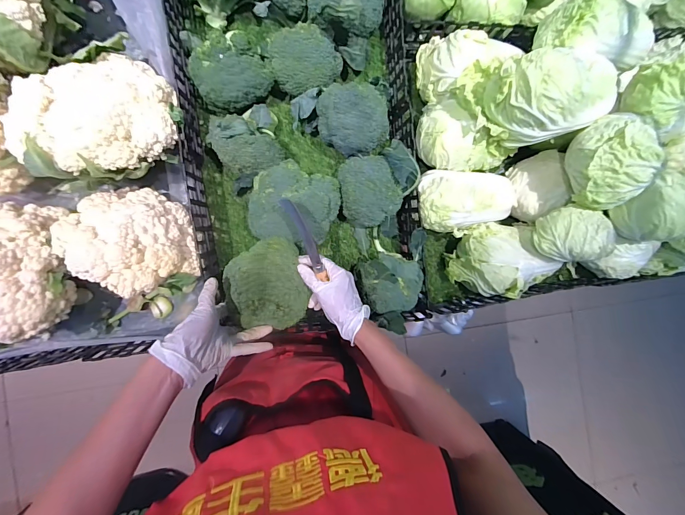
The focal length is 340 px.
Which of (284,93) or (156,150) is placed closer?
(156,150)

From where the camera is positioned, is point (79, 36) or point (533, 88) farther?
point (79, 36)

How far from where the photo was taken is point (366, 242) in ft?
2.122

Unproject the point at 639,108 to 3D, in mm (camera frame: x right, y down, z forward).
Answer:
(468, -235, 533)

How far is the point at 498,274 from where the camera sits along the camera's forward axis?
22.65 inches

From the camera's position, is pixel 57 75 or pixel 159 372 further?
pixel 57 75

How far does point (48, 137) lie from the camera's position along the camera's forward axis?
0.455 m

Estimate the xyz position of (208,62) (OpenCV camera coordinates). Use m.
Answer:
(-0.207, -0.300, 0.520)

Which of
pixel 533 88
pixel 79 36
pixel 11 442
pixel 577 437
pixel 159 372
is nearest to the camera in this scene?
pixel 159 372

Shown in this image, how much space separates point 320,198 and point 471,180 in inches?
10.47

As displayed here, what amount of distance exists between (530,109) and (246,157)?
0.430m

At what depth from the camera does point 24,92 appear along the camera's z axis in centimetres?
46.8

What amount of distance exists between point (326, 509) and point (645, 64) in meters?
0.743

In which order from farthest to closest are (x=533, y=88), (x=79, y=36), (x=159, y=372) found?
(x=79, y=36)
(x=533, y=88)
(x=159, y=372)

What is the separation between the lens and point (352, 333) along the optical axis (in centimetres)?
48.9

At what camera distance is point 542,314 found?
1559 mm

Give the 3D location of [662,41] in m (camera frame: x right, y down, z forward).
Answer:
(0.630, -0.424, 0.667)

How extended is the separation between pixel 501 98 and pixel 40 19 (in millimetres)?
660

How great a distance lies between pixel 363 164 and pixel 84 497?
534 mm

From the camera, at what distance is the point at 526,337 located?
5.153 ft

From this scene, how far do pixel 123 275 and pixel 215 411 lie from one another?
239 mm

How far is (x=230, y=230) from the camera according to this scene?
64.1 centimetres

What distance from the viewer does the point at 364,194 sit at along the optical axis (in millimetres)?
565
